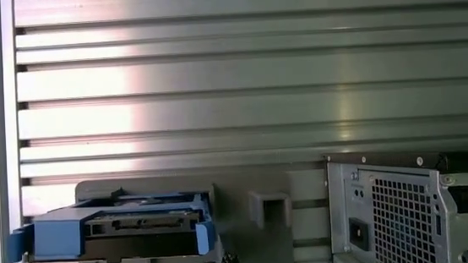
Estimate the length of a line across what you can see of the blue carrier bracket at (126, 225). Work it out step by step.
Actual span ≈ 10.9 cm
Edge pixels: (22, 227), (213, 224)
Span in pixels = √((213 - 22)² + (227 - 224)²) = 191 px
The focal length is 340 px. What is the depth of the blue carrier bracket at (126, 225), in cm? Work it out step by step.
Distance from the camera = focal length · actual span / span in pixels = 340 · 10.9 / 191 = 19.4 cm
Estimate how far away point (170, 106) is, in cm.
34.7
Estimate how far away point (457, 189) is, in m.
0.18
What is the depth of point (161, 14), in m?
0.35
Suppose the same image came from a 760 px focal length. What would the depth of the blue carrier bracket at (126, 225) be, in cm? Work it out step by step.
Distance from the camera = focal length · actual span / span in pixels = 760 · 10.9 / 191 = 43.4 cm
